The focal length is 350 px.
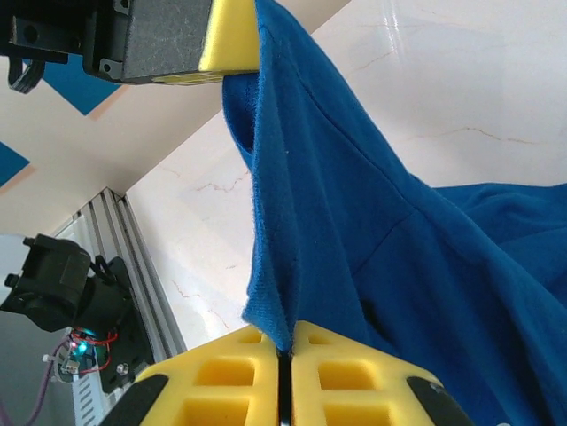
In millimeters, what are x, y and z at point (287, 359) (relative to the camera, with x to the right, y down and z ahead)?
(1, 31, 74)

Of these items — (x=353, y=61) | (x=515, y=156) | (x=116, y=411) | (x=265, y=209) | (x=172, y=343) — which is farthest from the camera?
(x=353, y=61)

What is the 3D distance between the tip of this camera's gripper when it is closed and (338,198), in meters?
0.062

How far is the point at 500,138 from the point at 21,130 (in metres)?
0.694

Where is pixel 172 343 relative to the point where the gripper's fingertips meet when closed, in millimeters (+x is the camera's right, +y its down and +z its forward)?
(-132, 121, 318)

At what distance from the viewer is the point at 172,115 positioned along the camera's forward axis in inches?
26.95

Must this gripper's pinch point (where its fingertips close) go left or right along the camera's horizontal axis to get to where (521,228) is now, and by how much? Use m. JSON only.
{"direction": "right", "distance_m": 0.178}

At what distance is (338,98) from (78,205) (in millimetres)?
702

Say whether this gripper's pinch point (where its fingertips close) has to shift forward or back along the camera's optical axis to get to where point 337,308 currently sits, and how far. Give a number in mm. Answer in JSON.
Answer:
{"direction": "forward", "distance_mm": 24}

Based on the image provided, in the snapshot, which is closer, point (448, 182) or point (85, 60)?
point (85, 60)

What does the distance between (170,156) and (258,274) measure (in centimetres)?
61.9

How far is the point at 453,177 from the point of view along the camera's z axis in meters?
0.368

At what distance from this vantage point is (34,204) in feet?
2.101

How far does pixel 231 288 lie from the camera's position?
415 mm

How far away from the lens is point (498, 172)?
0.348 meters

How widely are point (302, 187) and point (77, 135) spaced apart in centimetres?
64.1

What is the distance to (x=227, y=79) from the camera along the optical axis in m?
0.142

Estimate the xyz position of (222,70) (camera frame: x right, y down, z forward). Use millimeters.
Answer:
(-23, -55, 134)

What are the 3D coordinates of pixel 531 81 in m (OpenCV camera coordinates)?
(0.282, -0.149, 0.390)

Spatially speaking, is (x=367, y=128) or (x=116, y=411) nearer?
(x=116, y=411)

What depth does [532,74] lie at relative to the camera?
39.5 centimetres

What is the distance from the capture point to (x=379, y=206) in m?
0.150

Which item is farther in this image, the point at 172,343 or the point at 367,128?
the point at 172,343

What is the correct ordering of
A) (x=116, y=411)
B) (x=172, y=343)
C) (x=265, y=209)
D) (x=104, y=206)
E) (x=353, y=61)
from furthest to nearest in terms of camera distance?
(x=104, y=206)
(x=353, y=61)
(x=172, y=343)
(x=265, y=209)
(x=116, y=411)

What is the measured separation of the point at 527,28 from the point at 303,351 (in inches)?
21.31

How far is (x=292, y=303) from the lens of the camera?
0.085 metres

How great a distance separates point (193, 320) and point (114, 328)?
0.381ft
